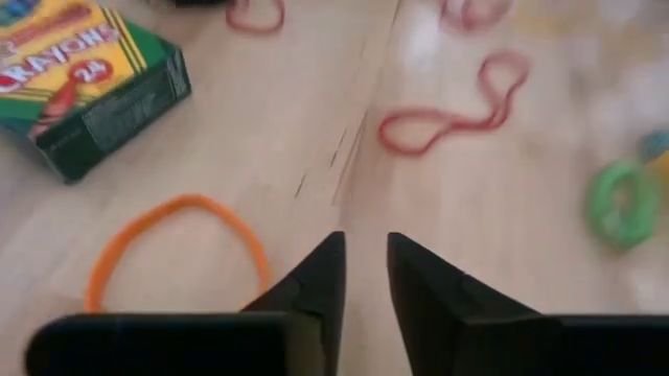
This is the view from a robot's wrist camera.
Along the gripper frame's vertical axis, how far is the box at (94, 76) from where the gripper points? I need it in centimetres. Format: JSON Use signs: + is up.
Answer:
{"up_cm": 5.3}
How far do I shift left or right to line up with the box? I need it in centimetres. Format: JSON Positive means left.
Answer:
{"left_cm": 10.8}
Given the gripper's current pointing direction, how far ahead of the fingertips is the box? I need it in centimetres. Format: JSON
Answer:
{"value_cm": 4.5}
